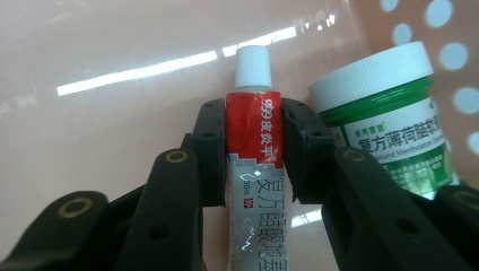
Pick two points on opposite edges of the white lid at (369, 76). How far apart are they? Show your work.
Physical size ≈ 1.1 cm
Edge pixels: (363, 59), (375, 93)
Size in the image = √((375 - 363)² + (93 - 59)²) = 36 px
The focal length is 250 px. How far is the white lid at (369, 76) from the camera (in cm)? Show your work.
Depth = focal length × physical size / size in the image = 250 × 1.1 / 36 = 7.6 cm
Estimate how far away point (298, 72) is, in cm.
11.3
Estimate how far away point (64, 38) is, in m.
0.107
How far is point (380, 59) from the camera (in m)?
0.075
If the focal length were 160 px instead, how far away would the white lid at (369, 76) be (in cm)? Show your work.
Depth = focal length × physical size / size in the image = 160 × 1.1 / 36 = 4.9 cm
